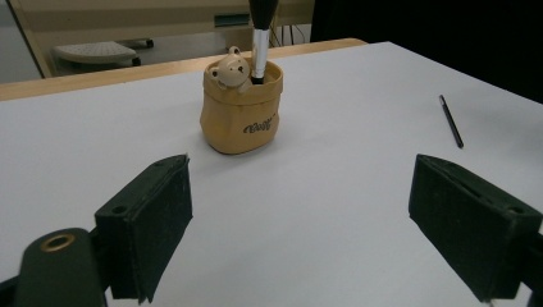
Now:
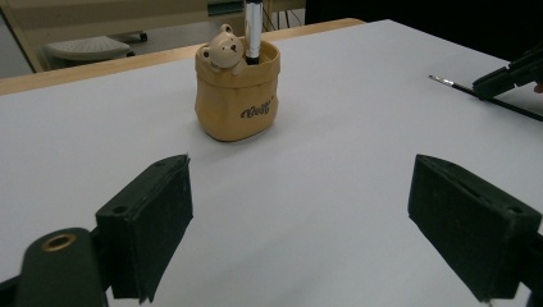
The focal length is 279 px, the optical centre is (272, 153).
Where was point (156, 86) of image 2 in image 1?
[163, 97]
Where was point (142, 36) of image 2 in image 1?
[149, 42]
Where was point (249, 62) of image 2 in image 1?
[254, 81]
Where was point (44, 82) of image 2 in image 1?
[54, 88]
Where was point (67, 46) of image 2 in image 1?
[74, 49]
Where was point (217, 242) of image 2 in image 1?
[215, 251]
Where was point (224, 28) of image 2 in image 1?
[233, 50]
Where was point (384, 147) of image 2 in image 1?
[379, 167]
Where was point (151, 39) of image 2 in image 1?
[157, 45]
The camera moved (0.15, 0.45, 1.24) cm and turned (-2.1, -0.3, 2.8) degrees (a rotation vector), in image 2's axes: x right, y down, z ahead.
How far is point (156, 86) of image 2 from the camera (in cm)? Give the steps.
Match in image 1: (163, 97)
Lens distortion: small
Corrected for the turn = (163, 97) rotated by (2.1, 0.3, -2.8) degrees = (161, 92)
Disparity in y = 92 - 86 = 6 px, too small to triangulate
Estimated depth ≈ 35.5 cm
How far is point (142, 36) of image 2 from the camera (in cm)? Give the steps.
Match in image 1: (149, 42)
Lens distortion: small
Corrected for the turn = (149, 42) rotated by (2.1, 0.3, -2.8) degrees = (143, 36)
Disparity in x = 143 - 142 = 1 px, too small to triangulate
Estimated depth ≈ 200.3 cm
